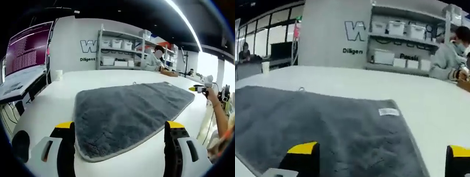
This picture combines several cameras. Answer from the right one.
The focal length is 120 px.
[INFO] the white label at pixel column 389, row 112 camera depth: 30.9 cm
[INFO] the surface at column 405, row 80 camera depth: 77.4 cm
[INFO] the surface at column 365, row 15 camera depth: 247.4 cm
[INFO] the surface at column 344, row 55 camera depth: 280.2 cm
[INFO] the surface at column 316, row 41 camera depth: 275.3 cm
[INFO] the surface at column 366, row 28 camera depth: 255.0 cm
